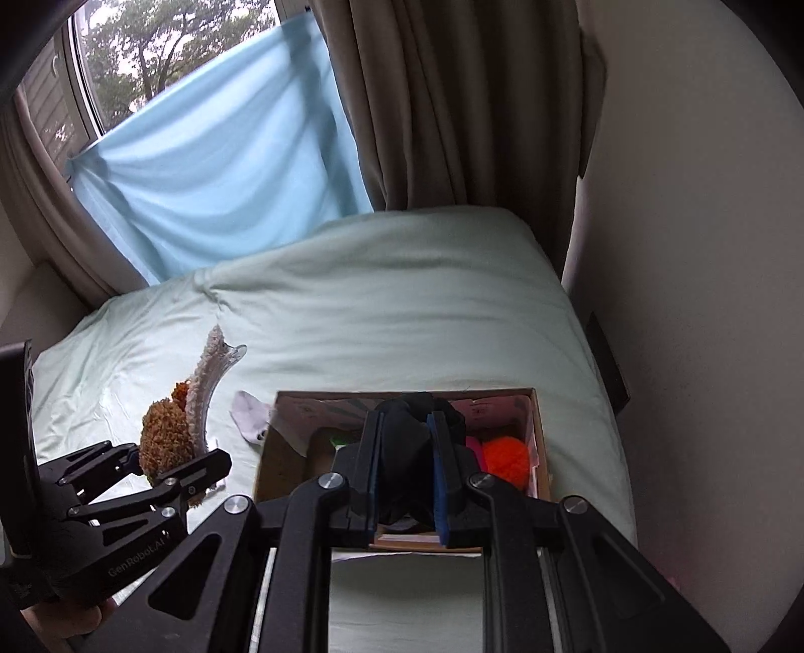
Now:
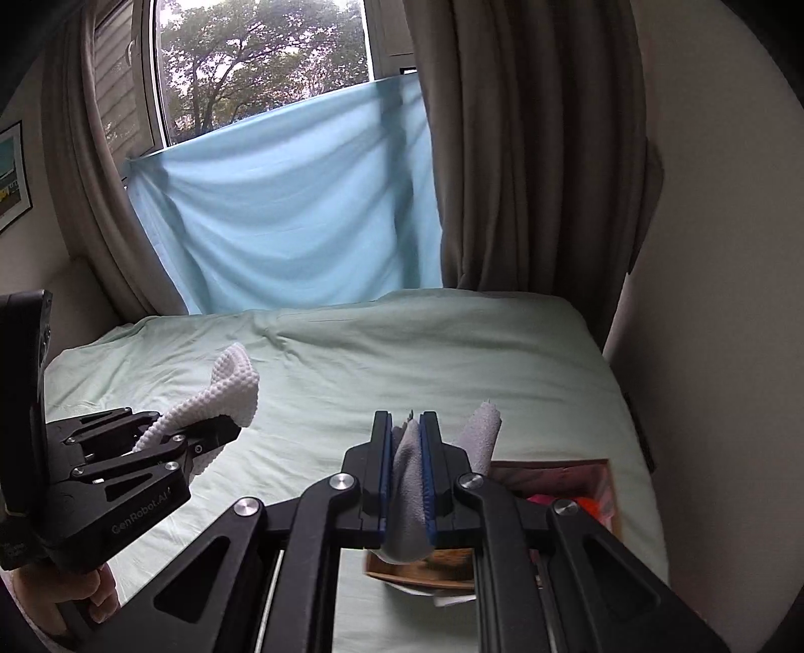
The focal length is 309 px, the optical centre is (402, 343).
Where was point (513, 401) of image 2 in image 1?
[438, 323]
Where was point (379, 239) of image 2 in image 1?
[309, 175]
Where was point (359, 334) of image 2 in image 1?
[280, 272]
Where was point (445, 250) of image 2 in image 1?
[366, 174]
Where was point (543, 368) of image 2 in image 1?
[473, 284]
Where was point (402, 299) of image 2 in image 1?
[325, 231]
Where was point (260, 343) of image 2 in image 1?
[199, 300]
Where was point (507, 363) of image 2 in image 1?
[432, 283]
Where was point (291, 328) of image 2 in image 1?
[221, 279]
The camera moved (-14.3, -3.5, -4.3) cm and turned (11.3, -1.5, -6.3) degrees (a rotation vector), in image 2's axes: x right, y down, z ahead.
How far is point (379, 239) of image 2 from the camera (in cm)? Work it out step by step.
In image 1: (309, 175)
Lens distortion: too large to triangulate
Depth by eye ~ 96.9 cm
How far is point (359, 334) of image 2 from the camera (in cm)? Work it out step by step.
In image 1: (280, 272)
Lens distortion: too large to triangulate
Depth by eye ~ 72.4 cm
